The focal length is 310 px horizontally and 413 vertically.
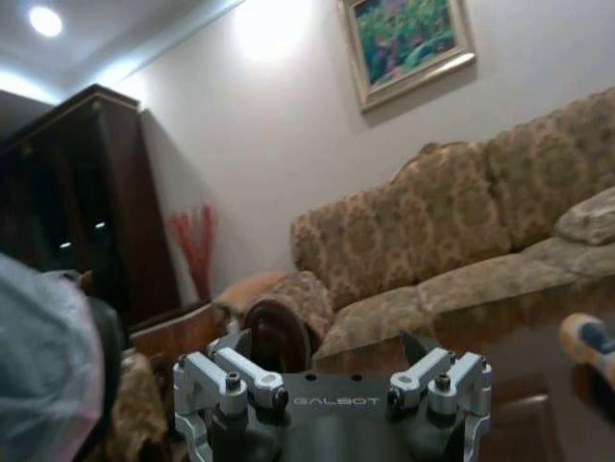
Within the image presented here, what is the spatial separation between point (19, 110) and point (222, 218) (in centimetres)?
190.6

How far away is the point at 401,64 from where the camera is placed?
2.203 m

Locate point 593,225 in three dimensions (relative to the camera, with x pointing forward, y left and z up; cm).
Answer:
(134.1, -122.7, 3.7)

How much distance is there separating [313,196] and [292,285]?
792 millimetres

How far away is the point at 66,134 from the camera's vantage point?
7.935ft

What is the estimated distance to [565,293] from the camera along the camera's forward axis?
1.178 meters

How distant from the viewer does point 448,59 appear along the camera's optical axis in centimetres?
212.2

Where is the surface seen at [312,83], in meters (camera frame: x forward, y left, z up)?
(2.364, -0.022, 0.872)

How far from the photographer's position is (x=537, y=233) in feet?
5.566

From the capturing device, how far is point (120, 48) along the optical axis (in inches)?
107.78

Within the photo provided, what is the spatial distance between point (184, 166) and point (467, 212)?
220.6cm

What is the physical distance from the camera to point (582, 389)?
20.32 inches

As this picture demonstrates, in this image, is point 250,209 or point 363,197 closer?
point 363,197

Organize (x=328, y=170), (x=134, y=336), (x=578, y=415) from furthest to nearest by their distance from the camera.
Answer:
(x=328, y=170) > (x=134, y=336) > (x=578, y=415)

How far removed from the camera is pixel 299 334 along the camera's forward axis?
150.8cm

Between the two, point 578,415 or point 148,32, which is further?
point 148,32

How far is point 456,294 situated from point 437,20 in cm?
152.2

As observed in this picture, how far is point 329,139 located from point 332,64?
1.355 ft

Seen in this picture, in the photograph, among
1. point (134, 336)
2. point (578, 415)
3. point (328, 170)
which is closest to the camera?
point (578, 415)

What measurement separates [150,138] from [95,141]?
459 millimetres

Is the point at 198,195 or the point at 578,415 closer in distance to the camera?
the point at 578,415

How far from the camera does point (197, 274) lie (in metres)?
2.452

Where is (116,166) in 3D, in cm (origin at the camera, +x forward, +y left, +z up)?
(237.7, 147.5, 40.7)
